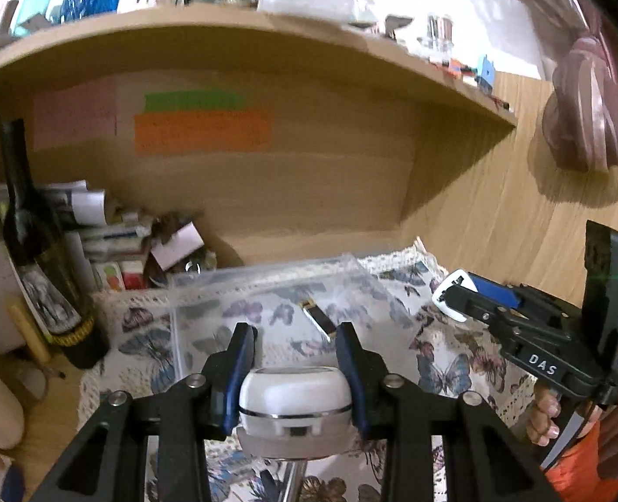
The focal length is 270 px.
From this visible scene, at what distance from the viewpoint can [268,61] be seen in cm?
25.7

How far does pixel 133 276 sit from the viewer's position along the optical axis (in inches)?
11.39

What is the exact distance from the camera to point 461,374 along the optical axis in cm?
28.4

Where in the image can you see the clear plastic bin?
(277, 286)

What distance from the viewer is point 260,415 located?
0.220ft

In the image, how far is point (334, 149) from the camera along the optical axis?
0.444m

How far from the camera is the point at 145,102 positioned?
0.912ft

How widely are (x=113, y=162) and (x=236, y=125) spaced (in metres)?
0.192

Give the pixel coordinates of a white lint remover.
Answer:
(294, 402)

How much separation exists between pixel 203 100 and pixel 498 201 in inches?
19.03

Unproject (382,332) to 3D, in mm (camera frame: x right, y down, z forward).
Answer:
(107, 117, 367)

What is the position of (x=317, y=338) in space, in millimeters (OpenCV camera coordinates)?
(13, 115, 342)

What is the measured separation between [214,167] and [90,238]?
0.685 feet

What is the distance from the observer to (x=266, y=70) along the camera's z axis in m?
0.322

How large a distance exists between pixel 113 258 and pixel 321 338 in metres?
0.286

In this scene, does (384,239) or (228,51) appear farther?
(384,239)

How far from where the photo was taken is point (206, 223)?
413 mm

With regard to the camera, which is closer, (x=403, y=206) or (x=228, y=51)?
(x=228, y=51)

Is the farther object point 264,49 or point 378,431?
point 264,49
